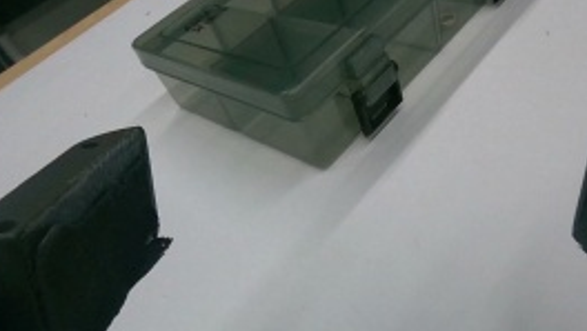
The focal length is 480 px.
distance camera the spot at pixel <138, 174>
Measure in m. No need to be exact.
0.09 m from the camera.
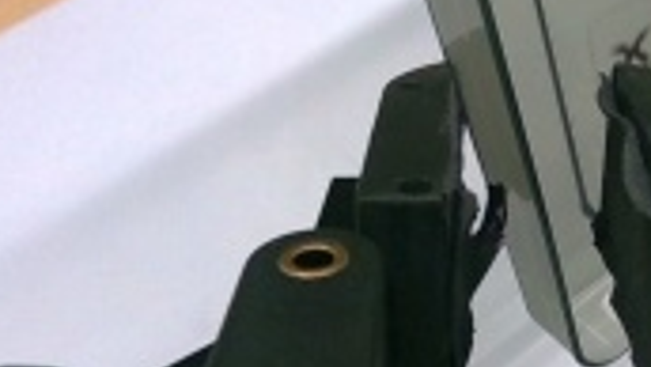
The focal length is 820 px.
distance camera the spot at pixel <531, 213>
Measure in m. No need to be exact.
0.11 m from the camera.
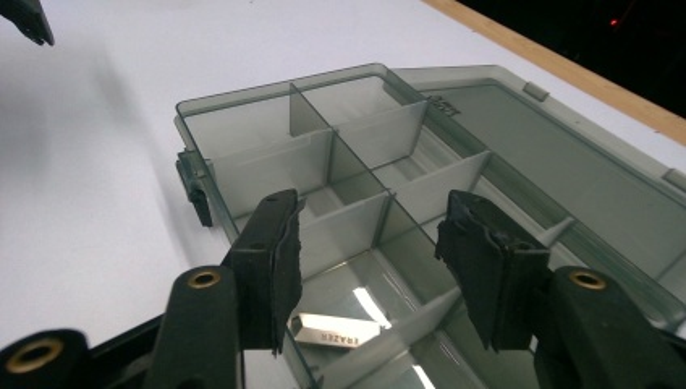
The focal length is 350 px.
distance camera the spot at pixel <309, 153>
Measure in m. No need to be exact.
0.18 m from the camera.
